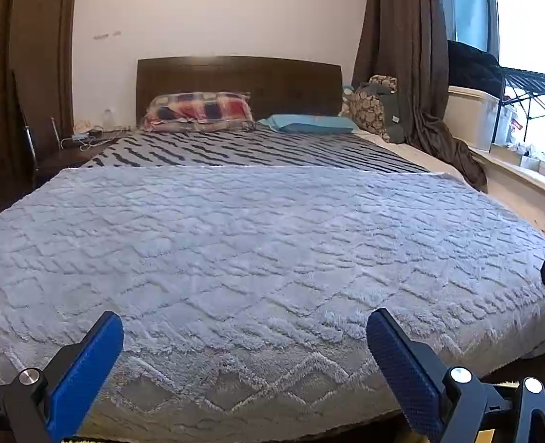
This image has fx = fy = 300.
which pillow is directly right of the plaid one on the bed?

The teal pillow is directly to the right of the plaid one.

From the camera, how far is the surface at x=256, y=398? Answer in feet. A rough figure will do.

about 1 ft

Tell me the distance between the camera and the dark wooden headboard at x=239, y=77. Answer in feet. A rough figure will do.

about 6 ft

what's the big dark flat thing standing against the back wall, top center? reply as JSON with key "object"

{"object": "headboard"}

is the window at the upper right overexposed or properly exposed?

It's overexposed, with the glass area blown out to white.

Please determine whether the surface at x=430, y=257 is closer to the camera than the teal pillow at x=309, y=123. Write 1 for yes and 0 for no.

1

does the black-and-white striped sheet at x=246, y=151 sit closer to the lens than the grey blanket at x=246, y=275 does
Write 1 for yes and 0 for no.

0

